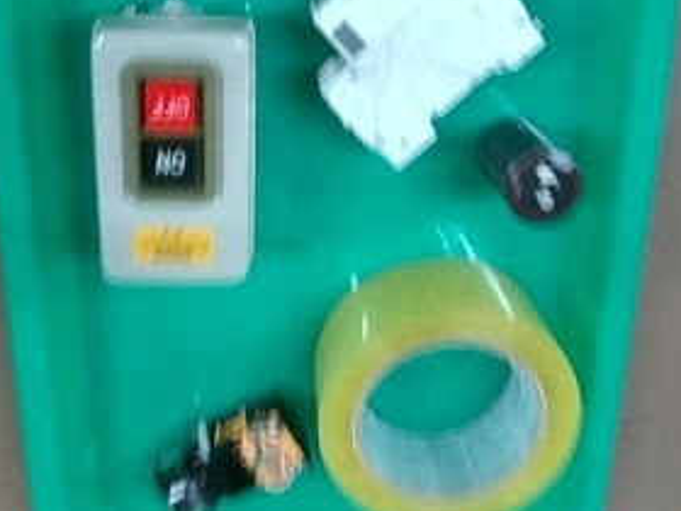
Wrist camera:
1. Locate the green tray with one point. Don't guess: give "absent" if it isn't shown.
x=30, y=261
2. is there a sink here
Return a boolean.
False
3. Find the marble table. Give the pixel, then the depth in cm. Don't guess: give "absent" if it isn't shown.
absent
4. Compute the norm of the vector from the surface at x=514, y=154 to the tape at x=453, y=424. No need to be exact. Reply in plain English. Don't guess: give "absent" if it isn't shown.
My estimate is 15 centimeters.
